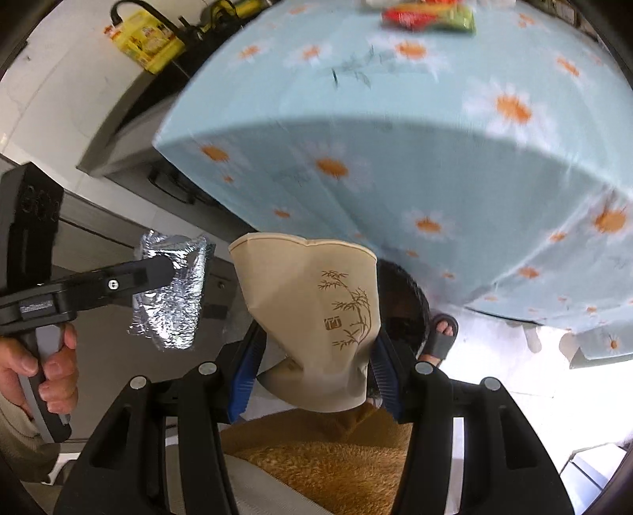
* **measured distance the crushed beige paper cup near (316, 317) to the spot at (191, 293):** 9.0 centimetres
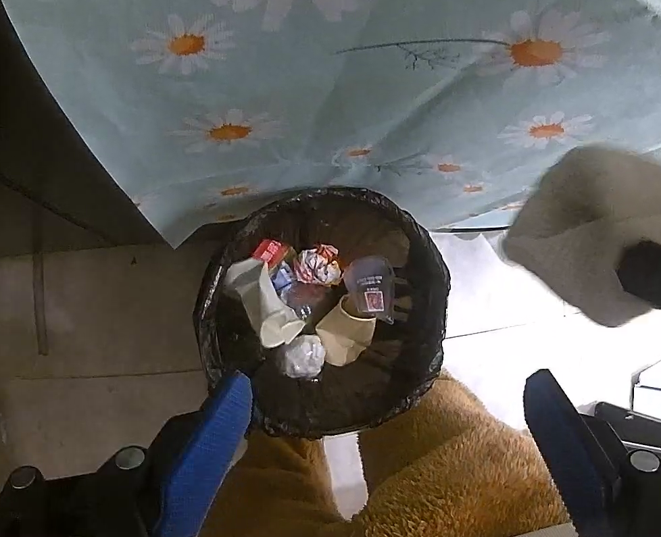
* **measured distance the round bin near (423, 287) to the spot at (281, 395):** 19.1 centimetres
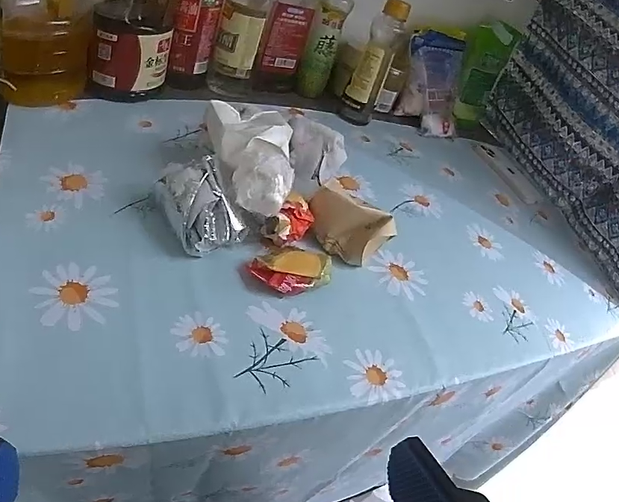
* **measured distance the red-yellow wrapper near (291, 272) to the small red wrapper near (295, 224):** 4.7 centimetres
